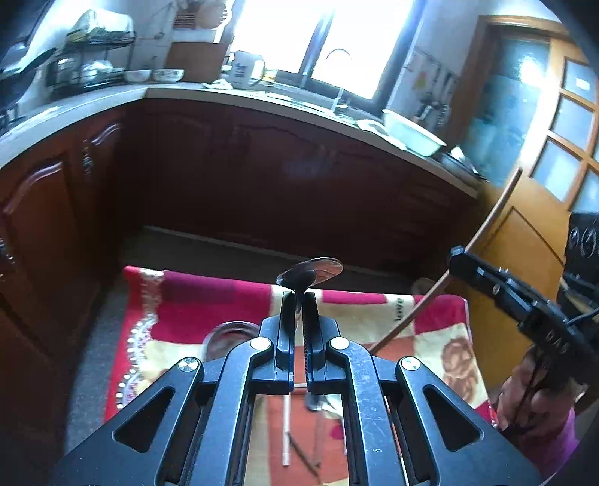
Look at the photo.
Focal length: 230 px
How far away from the viewer does pixel (106, 227) sit?
A: 185.8 cm
B: 69.2 cm
C: 113.4 cm
D: 304.4 cm
B
distance pixel (106, 227) and pixel (410, 304)
A: 54.4 cm
B: 27.6 cm
C: 210.3 cm
D: 106.9 cm
D
Looking at this photo, is pixel (153, 314) farther from the camera than pixel (410, 304)?
A: No
B: Yes
A
